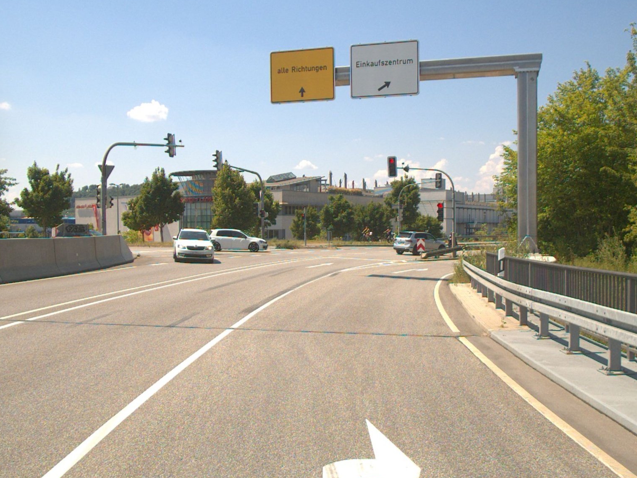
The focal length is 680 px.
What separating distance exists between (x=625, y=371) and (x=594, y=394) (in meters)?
1.09

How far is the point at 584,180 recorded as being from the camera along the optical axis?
2665cm

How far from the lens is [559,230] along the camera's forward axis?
31981 millimetres

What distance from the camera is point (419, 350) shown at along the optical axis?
31.2 ft

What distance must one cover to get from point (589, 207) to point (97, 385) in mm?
23884

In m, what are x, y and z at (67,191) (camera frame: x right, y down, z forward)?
(-26.09, -4.68, 70.23)

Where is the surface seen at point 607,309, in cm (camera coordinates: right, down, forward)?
(318, 74, 748)

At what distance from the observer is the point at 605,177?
26.1 metres

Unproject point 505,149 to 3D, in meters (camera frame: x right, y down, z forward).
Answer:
(8.09, -3.68, 29.45)

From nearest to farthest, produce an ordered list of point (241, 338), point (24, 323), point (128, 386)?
point (128, 386)
point (241, 338)
point (24, 323)

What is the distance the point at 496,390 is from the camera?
23.2 feet

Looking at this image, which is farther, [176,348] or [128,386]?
[176,348]

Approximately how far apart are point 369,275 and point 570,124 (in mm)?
9435

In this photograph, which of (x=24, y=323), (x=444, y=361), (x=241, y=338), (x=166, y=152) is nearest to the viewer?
(x=444, y=361)

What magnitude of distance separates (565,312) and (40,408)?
6436mm

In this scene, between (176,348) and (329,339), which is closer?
(176,348)

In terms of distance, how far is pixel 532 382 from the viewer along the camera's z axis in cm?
751

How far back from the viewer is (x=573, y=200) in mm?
27555

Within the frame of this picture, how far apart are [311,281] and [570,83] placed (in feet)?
42.5

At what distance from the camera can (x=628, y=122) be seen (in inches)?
835

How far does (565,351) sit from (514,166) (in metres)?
22.1

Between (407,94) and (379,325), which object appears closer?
(379,325)

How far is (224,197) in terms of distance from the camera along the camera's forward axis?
236ft
